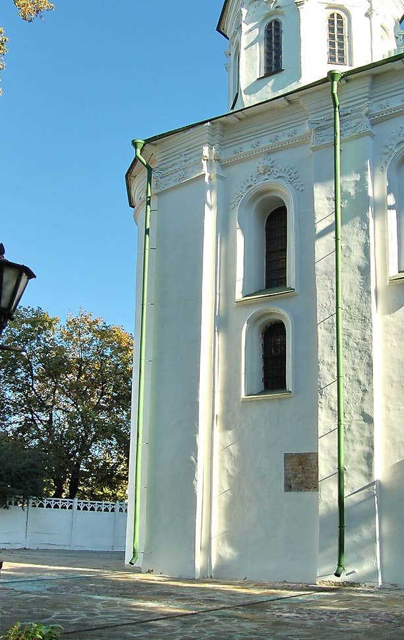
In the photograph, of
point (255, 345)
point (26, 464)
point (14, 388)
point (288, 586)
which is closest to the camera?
point (288, 586)

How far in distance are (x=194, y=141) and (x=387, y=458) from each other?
781 cm

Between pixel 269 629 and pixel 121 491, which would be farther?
pixel 121 491

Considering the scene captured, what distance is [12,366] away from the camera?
33988 millimetres

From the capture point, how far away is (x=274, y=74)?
1793cm

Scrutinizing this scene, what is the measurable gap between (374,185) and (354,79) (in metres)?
2.17

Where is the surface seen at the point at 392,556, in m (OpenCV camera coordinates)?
(3.07, 3.79, 12.75)

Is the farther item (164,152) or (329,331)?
(164,152)

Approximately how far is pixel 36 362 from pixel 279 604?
83.0 feet

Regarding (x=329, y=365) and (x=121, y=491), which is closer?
(x=329, y=365)

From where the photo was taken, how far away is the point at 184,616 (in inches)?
347

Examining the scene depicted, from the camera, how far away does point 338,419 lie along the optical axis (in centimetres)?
1352

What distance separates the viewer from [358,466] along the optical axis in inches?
522

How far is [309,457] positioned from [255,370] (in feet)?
6.97

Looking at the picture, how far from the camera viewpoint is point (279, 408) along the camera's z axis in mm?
14603

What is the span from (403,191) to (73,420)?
2196 cm

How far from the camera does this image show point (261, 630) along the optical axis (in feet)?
25.6

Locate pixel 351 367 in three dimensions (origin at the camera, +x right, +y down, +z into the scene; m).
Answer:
(2.62, 0.82, 13.69)

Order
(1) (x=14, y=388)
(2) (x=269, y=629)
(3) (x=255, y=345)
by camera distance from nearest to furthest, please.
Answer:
(2) (x=269, y=629)
(3) (x=255, y=345)
(1) (x=14, y=388)

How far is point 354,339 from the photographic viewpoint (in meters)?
13.8

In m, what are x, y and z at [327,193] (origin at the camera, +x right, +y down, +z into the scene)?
(2.38, -2.40, 14.65)

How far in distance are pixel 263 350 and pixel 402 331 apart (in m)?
3.00

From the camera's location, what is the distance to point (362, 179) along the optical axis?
47.0 ft
